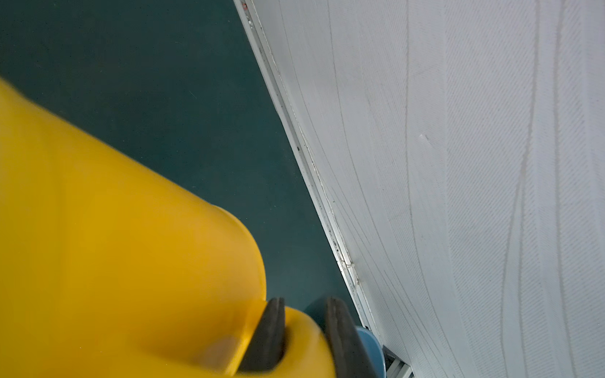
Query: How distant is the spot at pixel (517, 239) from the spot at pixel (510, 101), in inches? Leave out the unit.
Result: 4.6
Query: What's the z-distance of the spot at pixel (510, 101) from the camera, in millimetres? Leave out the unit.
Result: 189
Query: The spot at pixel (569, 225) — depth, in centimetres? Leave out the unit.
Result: 19.3
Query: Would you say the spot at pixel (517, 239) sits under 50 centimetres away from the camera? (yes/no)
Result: yes
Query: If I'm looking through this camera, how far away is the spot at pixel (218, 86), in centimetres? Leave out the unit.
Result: 29.7
